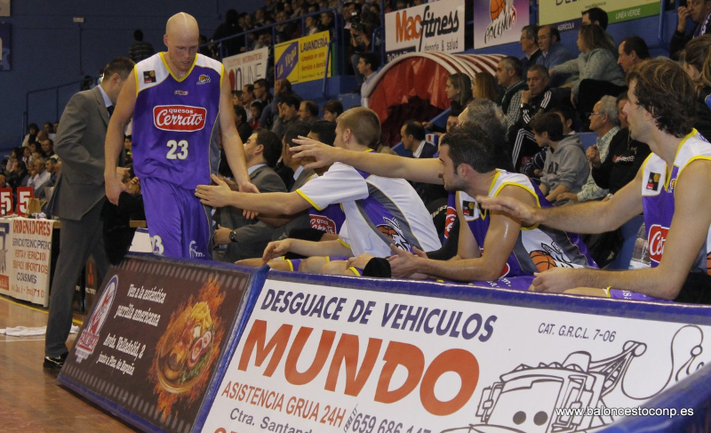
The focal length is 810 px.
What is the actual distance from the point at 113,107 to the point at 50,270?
3.88 metres

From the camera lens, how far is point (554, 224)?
3.90m

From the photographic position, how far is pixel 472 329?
106 inches

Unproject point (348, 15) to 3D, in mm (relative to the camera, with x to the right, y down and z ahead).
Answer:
(-122, -3678, 14805)

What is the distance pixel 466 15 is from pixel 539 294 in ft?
32.1

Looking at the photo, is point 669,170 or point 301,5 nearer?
point 669,170

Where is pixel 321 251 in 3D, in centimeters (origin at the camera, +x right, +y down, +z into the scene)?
(-24, 24, 570)

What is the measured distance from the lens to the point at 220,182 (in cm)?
501

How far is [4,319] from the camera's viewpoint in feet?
29.0

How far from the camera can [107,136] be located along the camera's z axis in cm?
523

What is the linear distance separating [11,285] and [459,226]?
7863 millimetres

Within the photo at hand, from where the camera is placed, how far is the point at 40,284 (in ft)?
32.2

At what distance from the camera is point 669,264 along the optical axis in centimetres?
299

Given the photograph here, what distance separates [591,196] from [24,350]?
5098 millimetres

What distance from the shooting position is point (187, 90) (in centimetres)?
522

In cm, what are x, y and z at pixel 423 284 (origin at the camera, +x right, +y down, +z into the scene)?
(25, 25, 297)

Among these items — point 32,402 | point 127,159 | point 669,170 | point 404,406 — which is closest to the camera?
point 404,406

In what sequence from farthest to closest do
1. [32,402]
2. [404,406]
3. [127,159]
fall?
[127,159] → [32,402] → [404,406]

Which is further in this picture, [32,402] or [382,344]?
[32,402]

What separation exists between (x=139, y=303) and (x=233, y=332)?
4.03ft

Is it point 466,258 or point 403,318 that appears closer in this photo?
point 403,318

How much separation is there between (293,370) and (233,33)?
17855 mm

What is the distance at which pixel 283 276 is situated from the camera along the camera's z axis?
12.3 ft
